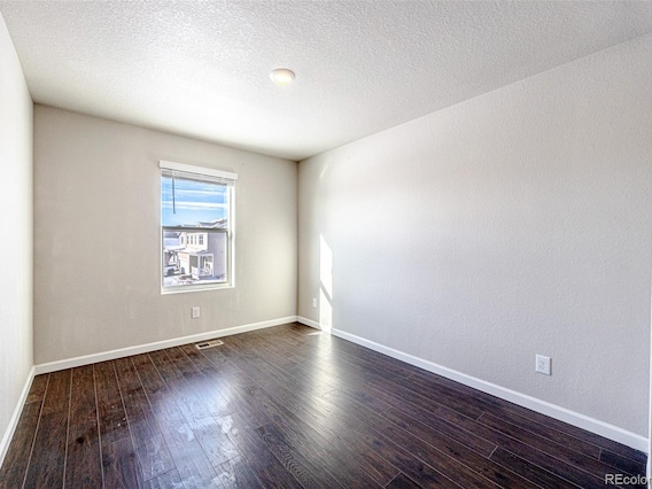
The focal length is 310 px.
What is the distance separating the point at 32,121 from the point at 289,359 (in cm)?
327

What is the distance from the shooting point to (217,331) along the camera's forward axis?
152 inches

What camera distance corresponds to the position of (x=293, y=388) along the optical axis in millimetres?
2559

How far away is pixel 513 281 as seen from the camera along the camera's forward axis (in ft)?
7.99

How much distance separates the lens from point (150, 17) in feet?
5.50

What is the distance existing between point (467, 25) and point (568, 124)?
3.32 ft

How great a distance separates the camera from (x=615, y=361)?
2.00 meters

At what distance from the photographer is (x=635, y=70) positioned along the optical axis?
1.92 m

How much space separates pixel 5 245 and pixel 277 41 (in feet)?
6.85

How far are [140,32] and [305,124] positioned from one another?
66.2 inches

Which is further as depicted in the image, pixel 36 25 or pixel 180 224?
pixel 180 224

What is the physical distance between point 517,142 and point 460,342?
1692mm

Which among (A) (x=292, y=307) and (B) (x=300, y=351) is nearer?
(B) (x=300, y=351)

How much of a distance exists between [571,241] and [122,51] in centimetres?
327

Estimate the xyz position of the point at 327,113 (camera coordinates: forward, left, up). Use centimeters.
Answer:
(295, -1, 126)

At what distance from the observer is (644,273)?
1.90m

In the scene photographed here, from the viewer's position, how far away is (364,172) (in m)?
3.65

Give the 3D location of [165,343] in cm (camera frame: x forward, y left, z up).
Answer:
(342, 184, -114)

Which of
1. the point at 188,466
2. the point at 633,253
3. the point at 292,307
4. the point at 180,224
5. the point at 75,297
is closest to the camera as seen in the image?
the point at 188,466

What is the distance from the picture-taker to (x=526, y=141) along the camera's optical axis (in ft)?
7.74

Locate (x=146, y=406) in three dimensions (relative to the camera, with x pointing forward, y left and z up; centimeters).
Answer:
(220, 133, -120)

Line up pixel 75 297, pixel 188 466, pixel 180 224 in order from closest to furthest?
pixel 188 466, pixel 75 297, pixel 180 224

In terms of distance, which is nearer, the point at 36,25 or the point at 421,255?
the point at 36,25
